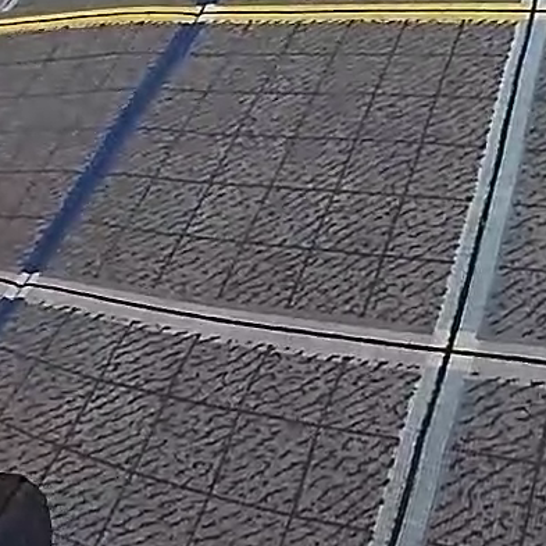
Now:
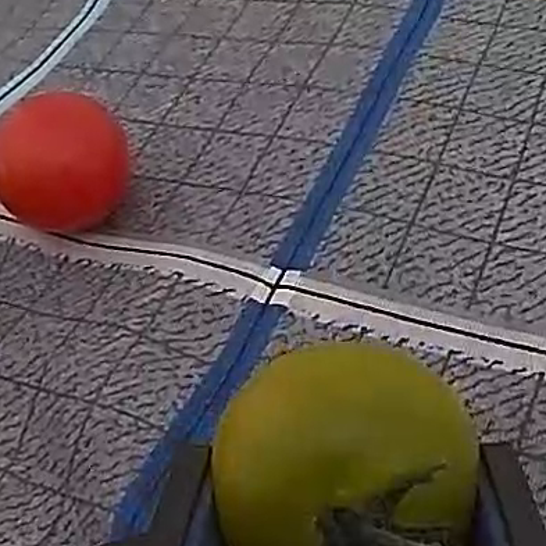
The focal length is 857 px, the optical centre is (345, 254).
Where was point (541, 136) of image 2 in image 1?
[241, 145]
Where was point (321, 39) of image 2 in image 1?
[92, 86]
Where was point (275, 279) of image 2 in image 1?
[22, 281]
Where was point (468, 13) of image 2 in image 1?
[210, 47]
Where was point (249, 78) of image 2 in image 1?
[35, 127]
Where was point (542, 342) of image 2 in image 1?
[204, 309]
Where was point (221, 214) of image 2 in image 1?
out of view
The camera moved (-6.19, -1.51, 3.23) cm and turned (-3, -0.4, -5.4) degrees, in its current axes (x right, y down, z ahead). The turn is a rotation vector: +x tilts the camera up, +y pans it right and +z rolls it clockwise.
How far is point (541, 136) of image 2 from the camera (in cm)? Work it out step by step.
Match in image 1: (241, 145)
Lens distortion: small
With the camera's turn undone = (241, 145) rotated by (3, 0.4, 5.4) degrees = (259, 90)
Disparity in x = 259 - 541 = -282 px
Pixels from centre = 259 - 345 = -86 px
Depth = (focal length × move right - pixels from centre × move ahead) / disparity = (857 × (-6.19) - (-86) × 3.23) / (-282) = (-5304.83 - (-277.78)) / (-282) = -5027.05 / (-282) = 17.8 cm
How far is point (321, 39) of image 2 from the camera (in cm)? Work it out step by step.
Match in image 1: (92, 86)
Lens distortion: too large to triangulate
Estimated depth ≈ 20.8 cm
